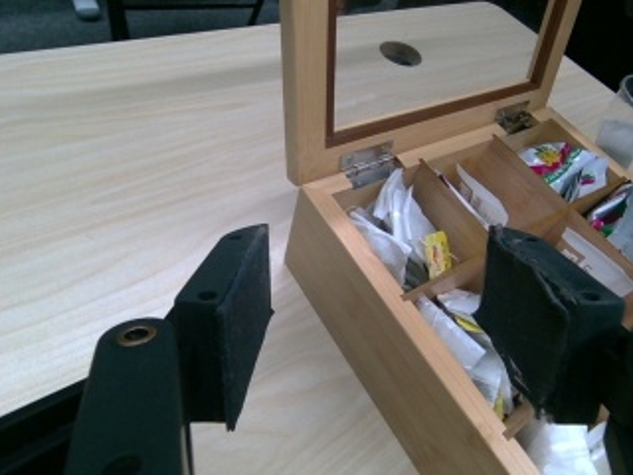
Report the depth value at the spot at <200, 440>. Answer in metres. Looking through the camera, the spot at <200, 440> is about 0.216 metres away.
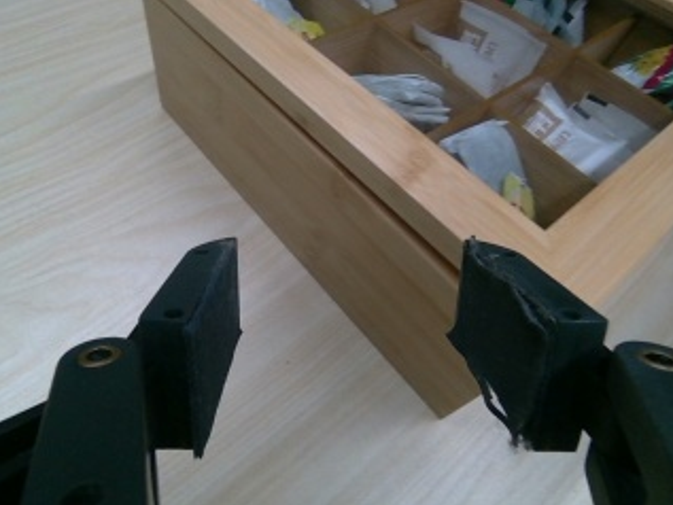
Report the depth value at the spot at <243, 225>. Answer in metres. Looking through the camera, the spot at <243, 225> is about 0.233 metres away.
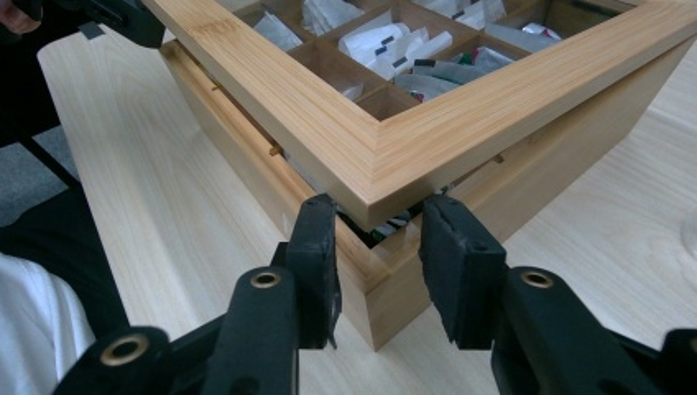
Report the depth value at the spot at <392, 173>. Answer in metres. Looking through the camera, the spot at <392, 173> is about 0.086 metres away.
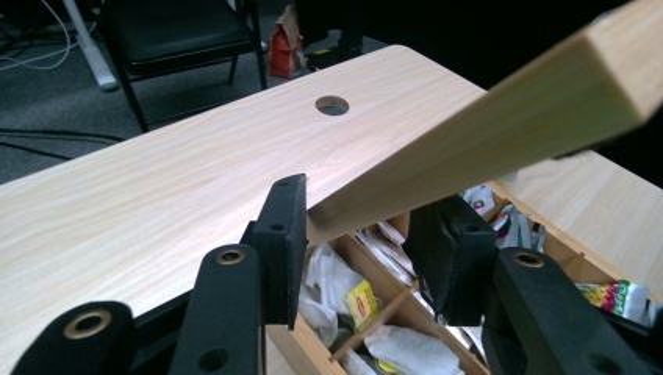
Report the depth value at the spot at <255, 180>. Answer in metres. Looking through the camera, the spot at <255, 180> is about 0.387 metres away.
